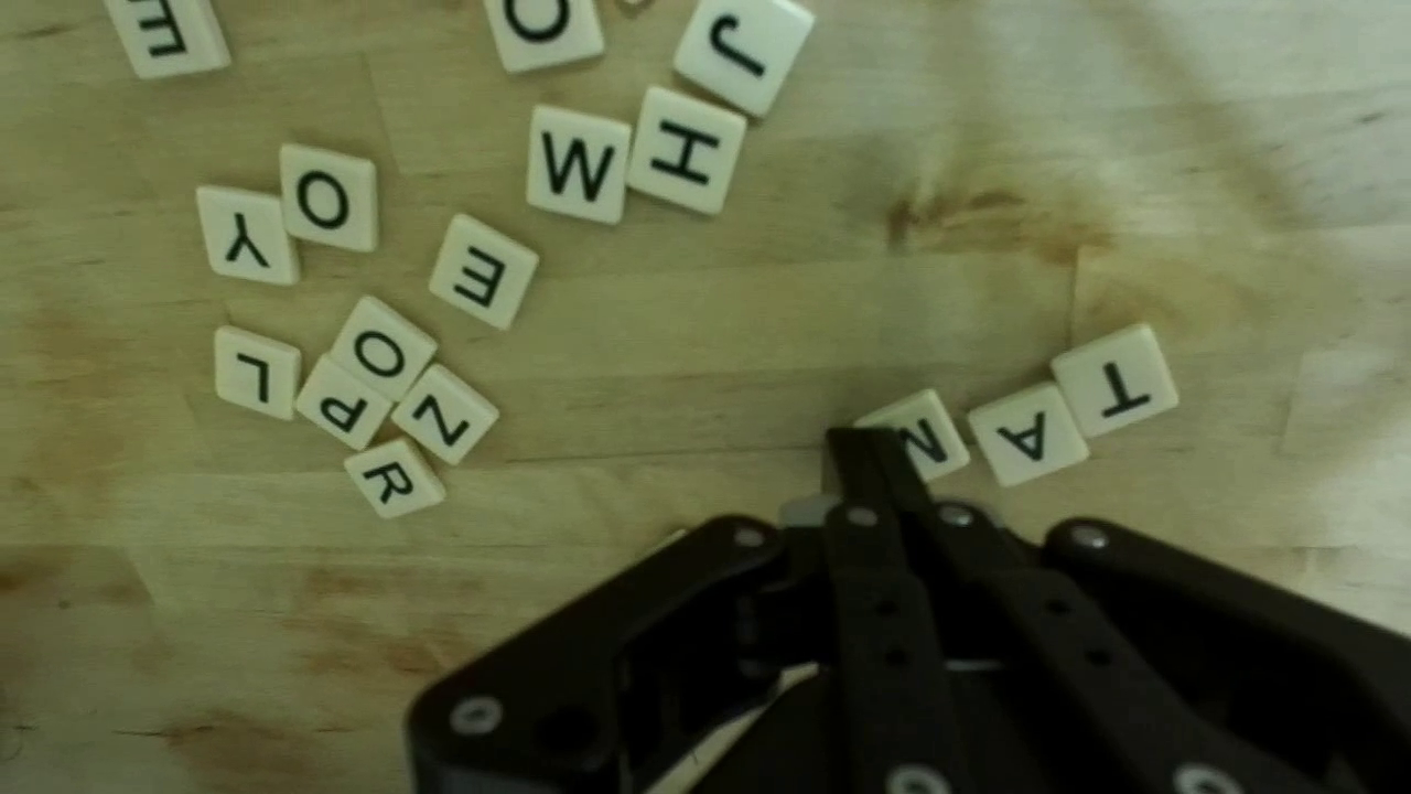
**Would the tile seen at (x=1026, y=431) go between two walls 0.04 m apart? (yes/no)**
yes

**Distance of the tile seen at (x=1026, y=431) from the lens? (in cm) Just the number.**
16.6

